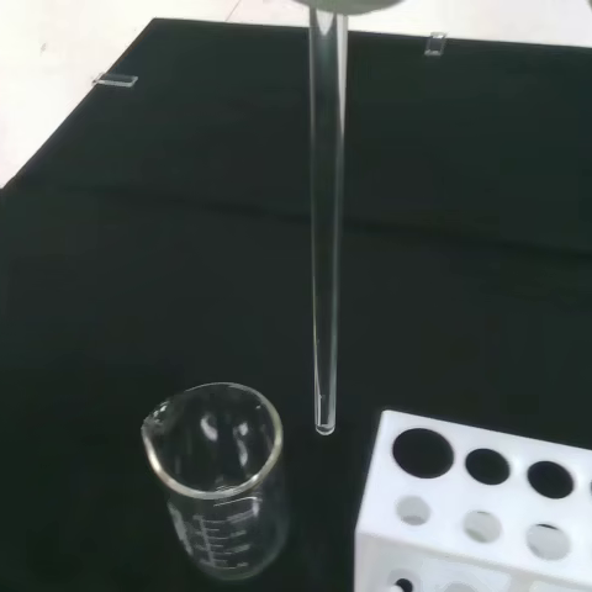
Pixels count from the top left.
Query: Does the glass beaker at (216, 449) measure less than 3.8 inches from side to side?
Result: Yes.
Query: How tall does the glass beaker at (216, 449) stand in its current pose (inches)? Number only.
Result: 3.8
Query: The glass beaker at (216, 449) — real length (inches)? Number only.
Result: 4.4
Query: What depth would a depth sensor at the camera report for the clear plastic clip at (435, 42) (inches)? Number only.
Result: 33.8
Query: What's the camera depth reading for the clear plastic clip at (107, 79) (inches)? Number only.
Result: 33.5
